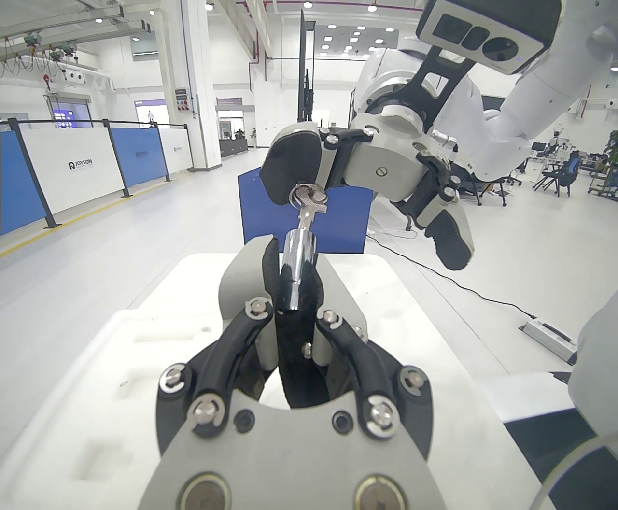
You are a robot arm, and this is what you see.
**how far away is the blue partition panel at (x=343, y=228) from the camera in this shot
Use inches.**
28.3 inches.

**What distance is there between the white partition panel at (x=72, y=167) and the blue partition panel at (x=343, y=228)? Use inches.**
151.6 inches.

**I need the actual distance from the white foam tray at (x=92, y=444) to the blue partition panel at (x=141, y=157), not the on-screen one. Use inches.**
201.4 inches.

